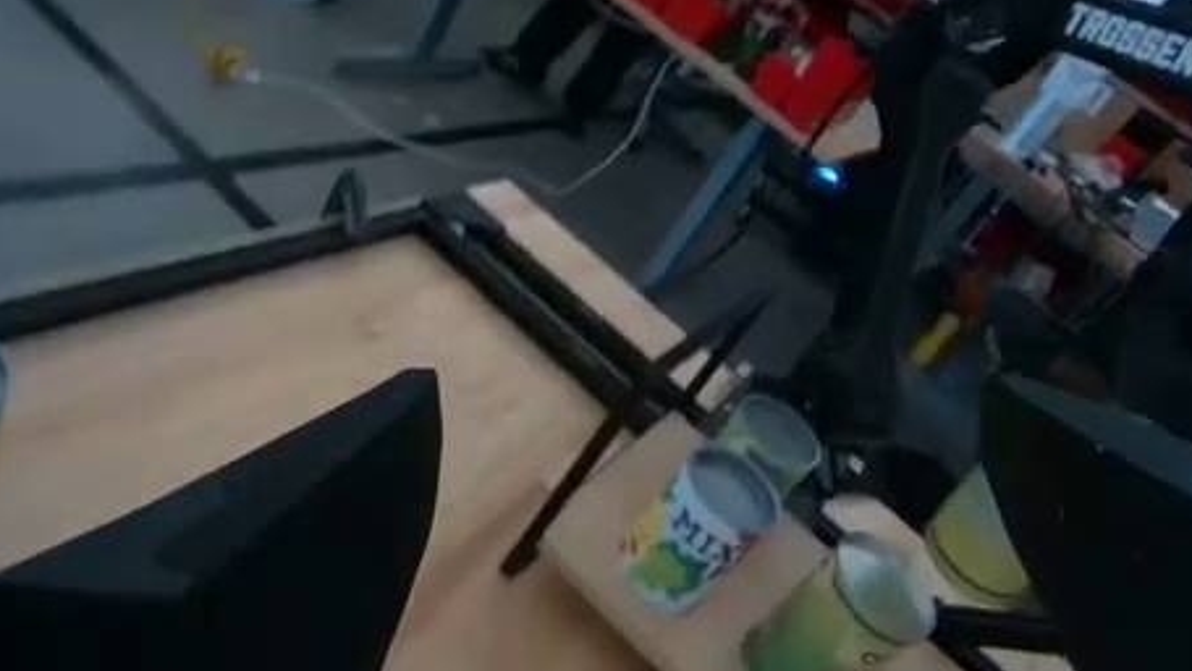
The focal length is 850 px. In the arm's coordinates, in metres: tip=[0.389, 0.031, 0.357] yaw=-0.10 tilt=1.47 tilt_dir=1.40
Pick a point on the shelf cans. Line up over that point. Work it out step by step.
Shelf cans: pixel (698, 525)
Going straight down, the gripper lands: below the picture
Error right in the picture ≈ 0.172 m
Error up in the picture ≈ 0.279 m
Picture right, in the arm's axes = (cos(yaw), sin(yaw)) = (cos(-0.10), sin(-0.10)) = (0.995, -0.100)
Picture up, in the arm's axes = (-sin(yaw), cos(yaw)) = (0.100, 0.995)
Move = error right · picture right + error up · picture up = 0.172 · (0.995, -0.100) + 0.279 · (0.100, 0.995) = (0.199, 0.260) m
Goal = tip + move = (0.389, 0.031) + (0.199, 0.260) = (0.588, 0.291) m
Length of the move = √(0.199² + 0.260²) = 0.327 m
Lined up already (within 0.02 m)? 0.327 ≥ 0.02, so no
